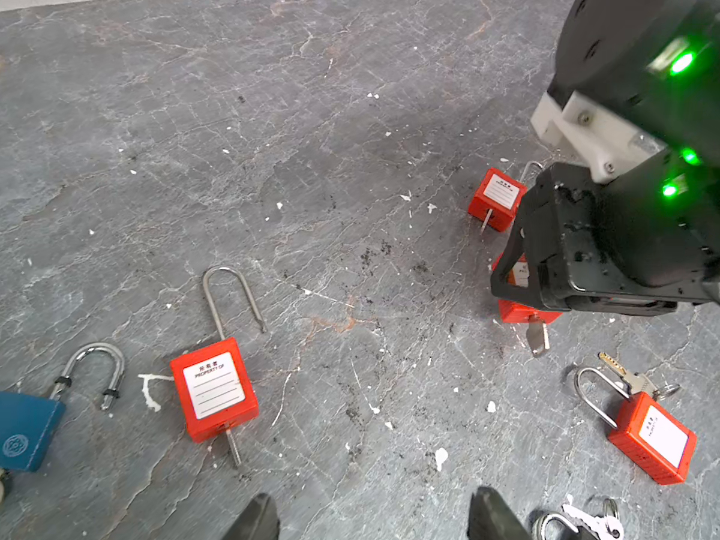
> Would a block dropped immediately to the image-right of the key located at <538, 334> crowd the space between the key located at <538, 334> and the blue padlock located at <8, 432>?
no
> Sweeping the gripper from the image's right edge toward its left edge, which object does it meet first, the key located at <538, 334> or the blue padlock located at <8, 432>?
the key
